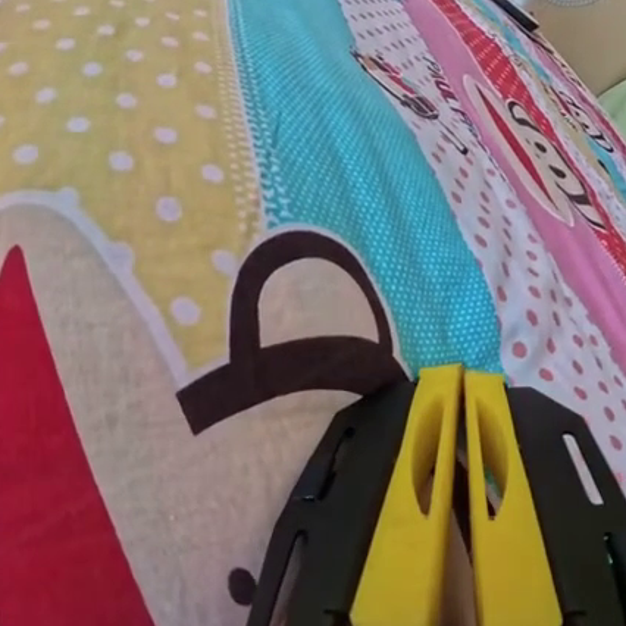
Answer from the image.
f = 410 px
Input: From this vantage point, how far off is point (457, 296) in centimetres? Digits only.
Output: 16.8
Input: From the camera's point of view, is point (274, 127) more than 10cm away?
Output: yes
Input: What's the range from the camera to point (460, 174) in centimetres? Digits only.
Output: 24.3
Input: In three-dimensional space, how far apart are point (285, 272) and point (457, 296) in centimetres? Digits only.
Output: 7.8
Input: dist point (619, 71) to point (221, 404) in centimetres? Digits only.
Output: 252.4
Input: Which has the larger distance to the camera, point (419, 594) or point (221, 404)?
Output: point (221, 404)
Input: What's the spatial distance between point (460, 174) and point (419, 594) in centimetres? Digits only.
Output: 24.2
